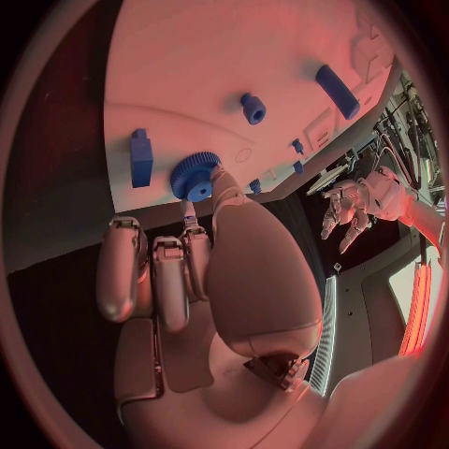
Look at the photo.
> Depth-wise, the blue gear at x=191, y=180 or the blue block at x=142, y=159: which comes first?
The blue block.
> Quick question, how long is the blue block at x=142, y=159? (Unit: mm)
About 30mm.
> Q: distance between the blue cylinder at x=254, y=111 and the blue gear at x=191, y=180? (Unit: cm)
About 7.6cm.
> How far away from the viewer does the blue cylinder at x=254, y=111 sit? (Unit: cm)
About 6.0cm.
